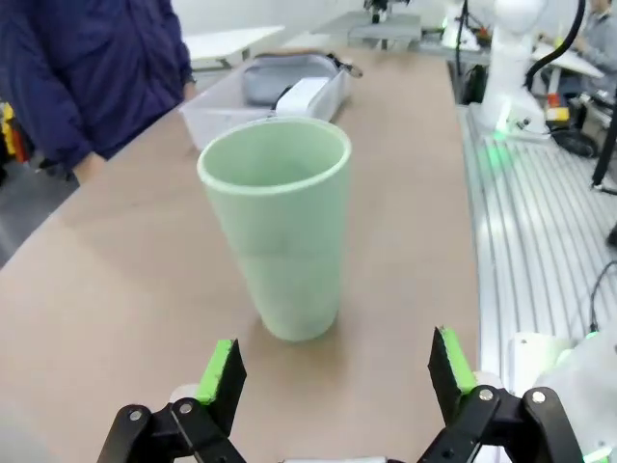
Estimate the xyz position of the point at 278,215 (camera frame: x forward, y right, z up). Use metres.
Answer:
(0.174, -0.019, 0.017)

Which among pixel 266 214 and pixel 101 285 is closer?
pixel 266 214

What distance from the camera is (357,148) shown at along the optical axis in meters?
0.496

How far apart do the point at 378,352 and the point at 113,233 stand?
35.3 cm

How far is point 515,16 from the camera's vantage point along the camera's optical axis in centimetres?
58.8

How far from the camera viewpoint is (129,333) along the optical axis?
29.1 centimetres

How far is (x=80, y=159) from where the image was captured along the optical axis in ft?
1.957

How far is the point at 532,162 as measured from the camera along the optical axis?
727mm

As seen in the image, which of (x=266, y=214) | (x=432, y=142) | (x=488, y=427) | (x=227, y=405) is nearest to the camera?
(x=488, y=427)

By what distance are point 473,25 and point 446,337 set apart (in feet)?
8.797

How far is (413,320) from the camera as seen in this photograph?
0.285 metres

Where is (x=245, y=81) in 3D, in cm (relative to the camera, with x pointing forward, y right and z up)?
(60.5, -13.4, 32.0)

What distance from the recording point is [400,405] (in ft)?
0.767

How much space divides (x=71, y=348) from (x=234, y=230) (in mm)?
241

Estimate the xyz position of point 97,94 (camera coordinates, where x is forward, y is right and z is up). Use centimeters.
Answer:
(59.8, -47.0, 33.5)

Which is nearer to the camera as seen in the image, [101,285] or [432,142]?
[101,285]

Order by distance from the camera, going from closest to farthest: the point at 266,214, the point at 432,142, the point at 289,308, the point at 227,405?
the point at 227,405, the point at 266,214, the point at 289,308, the point at 432,142

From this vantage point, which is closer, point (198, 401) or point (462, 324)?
point (198, 401)

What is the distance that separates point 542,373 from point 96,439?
0.487m

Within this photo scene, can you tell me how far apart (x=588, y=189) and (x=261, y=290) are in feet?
2.690

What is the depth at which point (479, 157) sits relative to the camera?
738 mm

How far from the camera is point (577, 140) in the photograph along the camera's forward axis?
76.9cm

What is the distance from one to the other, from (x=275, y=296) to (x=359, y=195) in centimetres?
21.8
